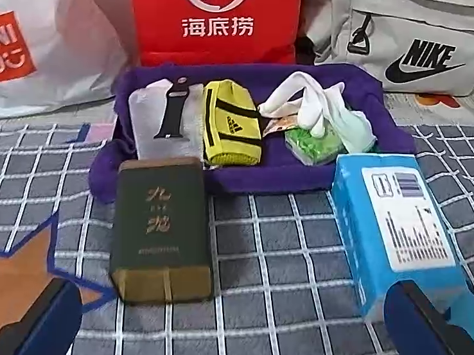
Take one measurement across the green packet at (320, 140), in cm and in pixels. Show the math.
True span ≈ 5.5 cm
Endpoints: (292, 153), (336, 134)
Span in pixels = sqrt((336 - 292)^2 + (153 - 134)^2) = 48 px
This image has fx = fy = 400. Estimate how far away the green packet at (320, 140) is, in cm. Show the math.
Depth = focal length * true span / span in pixels = 400 * 5.5 / 48 = 45.8 cm
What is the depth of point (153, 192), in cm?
33.3
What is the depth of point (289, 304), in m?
0.328
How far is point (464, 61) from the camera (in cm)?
53.4
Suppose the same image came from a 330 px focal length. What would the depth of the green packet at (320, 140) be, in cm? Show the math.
Depth = focal length * true span / span in pixels = 330 * 5.5 / 48 = 37.8 cm
